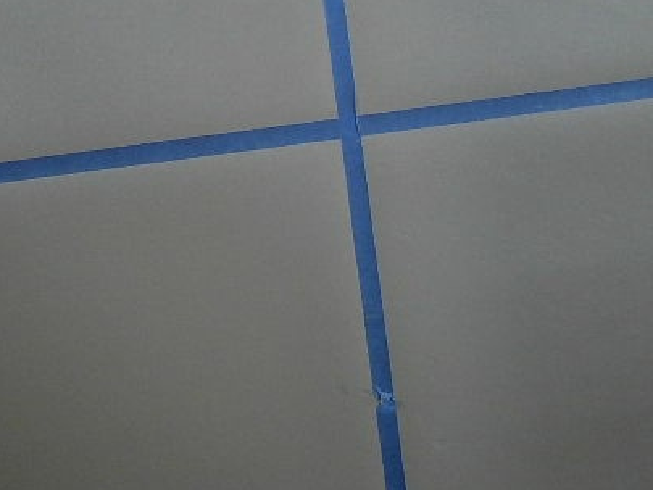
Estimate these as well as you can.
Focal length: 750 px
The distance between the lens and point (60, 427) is 37.0 centimetres.
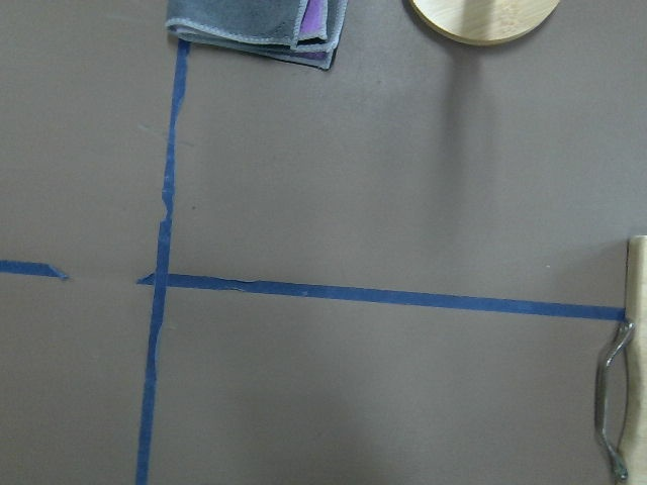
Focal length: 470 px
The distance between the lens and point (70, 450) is 36.4 centimetres.
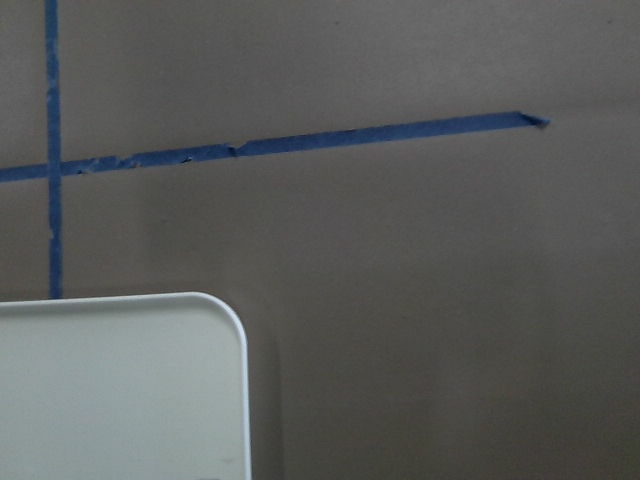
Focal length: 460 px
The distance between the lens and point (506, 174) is 27.7 centimetres.
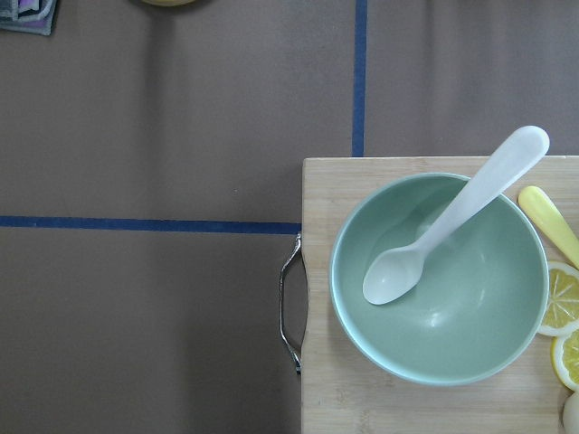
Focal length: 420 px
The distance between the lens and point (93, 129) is 38.0 centimetres.
